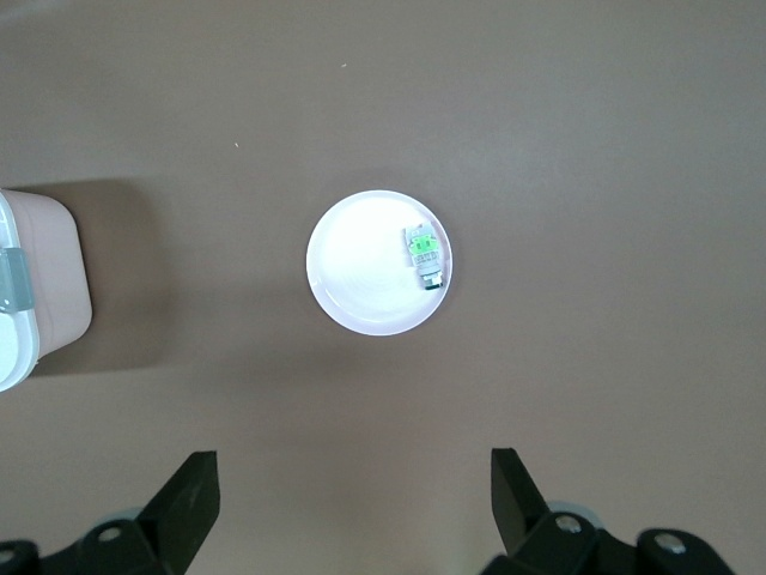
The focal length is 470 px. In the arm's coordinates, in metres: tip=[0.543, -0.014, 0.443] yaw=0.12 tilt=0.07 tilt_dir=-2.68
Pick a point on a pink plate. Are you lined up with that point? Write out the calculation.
Pink plate: pixel (358, 270)
Going straight down, the gripper lands at: (397, 287)
Gap right in the image ≈ -0.050 m
Gap up in the image ≈ 0.023 m
Image right, in the arm's axes = (cos(yaw), sin(yaw)) = (cos(0.12), sin(0.12)) = (0.993, 0.120)
Image up, in the arm's axes = (-sin(yaw), cos(yaw)) = (-0.120, 0.993)
Move = gap right · image right + gap up · image up = -0.050 · (0.993, 0.120) + 0.023 · (-0.120, 0.993) = (-0.052, 0.017) m
Target = tip + move = (0.543, -0.014) + (-0.052, 0.017) = (0.491, 0.003) m
Length of the move = √((-0.052)² + 0.017²) = 0.055 m
Lined up (within 0.02 m)? 0.055 ≥ 0.02, so no
